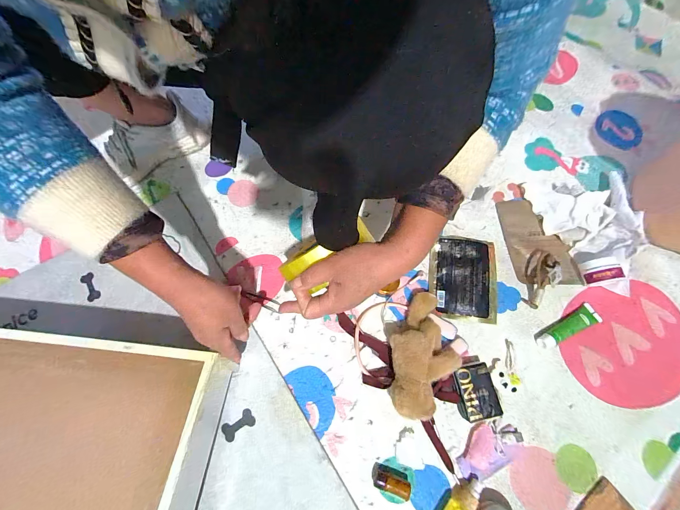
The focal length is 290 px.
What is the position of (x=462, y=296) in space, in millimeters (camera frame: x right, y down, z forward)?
(207, 71, 487)

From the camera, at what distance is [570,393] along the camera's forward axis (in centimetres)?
44.6

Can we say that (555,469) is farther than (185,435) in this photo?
Yes

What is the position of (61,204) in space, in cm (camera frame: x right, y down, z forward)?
(-23.7, -4.3, 24.5)

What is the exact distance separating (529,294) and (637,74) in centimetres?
70.2

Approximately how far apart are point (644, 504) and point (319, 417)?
1.493 feet

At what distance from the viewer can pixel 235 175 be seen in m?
0.585

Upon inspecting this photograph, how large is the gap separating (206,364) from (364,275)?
0.232 meters

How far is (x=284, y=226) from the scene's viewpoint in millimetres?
552

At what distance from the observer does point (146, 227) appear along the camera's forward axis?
29.1 centimetres

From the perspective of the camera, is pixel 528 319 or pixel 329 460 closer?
pixel 329 460

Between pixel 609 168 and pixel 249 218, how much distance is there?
72.9 centimetres

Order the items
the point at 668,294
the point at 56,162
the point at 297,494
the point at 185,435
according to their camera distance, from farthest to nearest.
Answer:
the point at 668,294 → the point at 297,494 → the point at 185,435 → the point at 56,162

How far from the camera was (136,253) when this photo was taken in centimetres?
28.0

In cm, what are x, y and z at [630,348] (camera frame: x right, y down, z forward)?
(48.2, 15.5, 47.9)

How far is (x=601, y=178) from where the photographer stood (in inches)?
22.67

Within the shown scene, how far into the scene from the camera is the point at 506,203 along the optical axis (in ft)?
1.921

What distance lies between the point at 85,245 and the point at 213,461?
335 mm

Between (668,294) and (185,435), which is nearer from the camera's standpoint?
(185,435)

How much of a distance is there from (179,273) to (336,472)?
0.344m

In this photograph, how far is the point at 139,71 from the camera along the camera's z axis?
17.9 cm

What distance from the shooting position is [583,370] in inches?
18.08

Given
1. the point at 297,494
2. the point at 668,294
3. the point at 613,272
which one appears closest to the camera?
the point at 297,494
